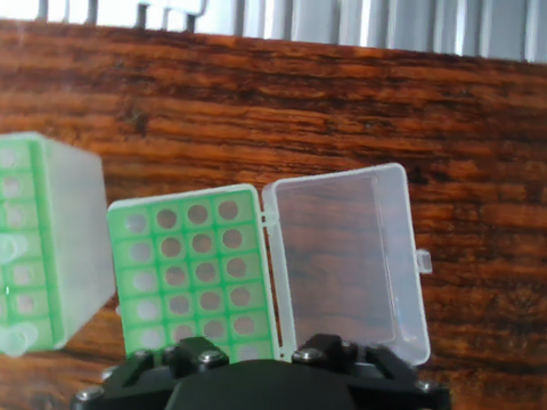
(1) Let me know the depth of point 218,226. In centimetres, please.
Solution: About 29.3 centimetres.
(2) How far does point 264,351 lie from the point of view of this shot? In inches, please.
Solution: About 11.7 inches.
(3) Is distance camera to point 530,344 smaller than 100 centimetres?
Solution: Yes.
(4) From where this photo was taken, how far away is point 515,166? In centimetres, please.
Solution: About 43.3 centimetres.
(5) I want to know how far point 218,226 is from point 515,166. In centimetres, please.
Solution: About 27.6 centimetres.
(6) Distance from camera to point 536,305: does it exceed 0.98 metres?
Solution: No.
